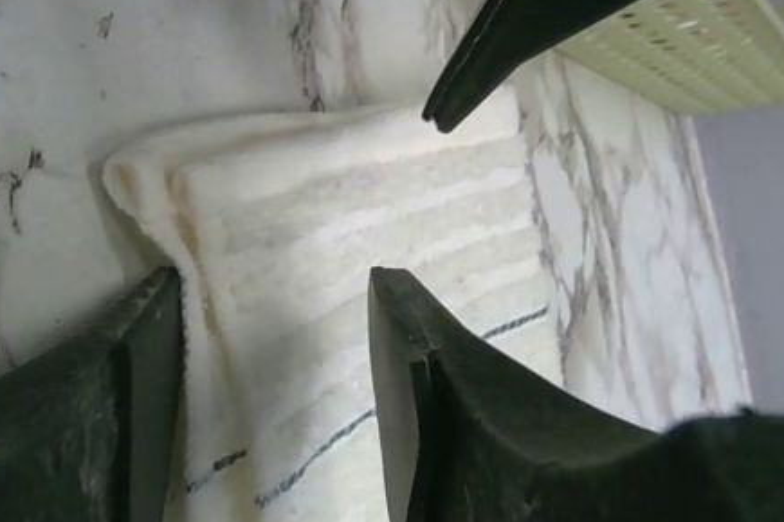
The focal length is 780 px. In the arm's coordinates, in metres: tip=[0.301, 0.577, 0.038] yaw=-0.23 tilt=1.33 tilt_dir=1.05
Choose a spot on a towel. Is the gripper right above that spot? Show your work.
Towel: at (283, 198)
Spot straight below the gripper: (225, 290)
Offset right in the picture: about 0.012 m
Offset up in the picture: about 0.021 m
Picture right, in the arm's axes = (cos(yaw), sin(yaw)) = (cos(-0.23), sin(-0.23)) = (0.974, -0.228)
Picture up, in the arm's axes = (-sin(yaw), cos(yaw)) = (0.228, 0.974)
Move = offset right * picture right + offset up * picture up = 0.012 * (0.974, -0.228) + 0.021 * (0.228, 0.974) = (0.016, 0.018) m
Goal = tip + move = (0.301, 0.577) + (0.016, 0.018) = (0.317, 0.595) m
Distance to move = sqrt(0.016^2 + 0.018^2) = 0.024 m
Lined up (within 0.02 m)? 0.024 >= 0.02, so no
